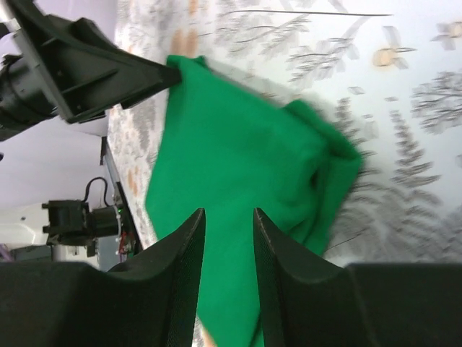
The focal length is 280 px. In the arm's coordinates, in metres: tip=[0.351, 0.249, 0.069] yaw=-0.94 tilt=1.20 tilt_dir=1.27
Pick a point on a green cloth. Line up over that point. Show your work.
Green cloth: pixel (236, 153)
Spot straight below the gripper: (284, 207)
Gap right in the image ~ -0.048 m
Gap up in the image ~ 0.034 m
Image right, in the arm's axes = (cos(yaw), sin(yaw)) = (cos(-0.94), sin(-0.94)) = (0.590, -0.808)
Image up, in the arm's axes = (-sin(yaw), cos(yaw)) = (0.808, 0.590)
Move = gap right * image right + gap up * image up = -0.048 * (0.590, -0.808) + 0.034 * (0.808, 0.590) = (-0.001, 0.059) m
New position = tip + move = (0.351, 0.249) + (-0.001, 0.059) = (0.350, 0.308) m
Distance to move = sqrt((-0.001)**2 + 0.059**2) = 0.059 m
Lined up to begin with (within 0.02 m)? 0.059 >= 0.02, so no
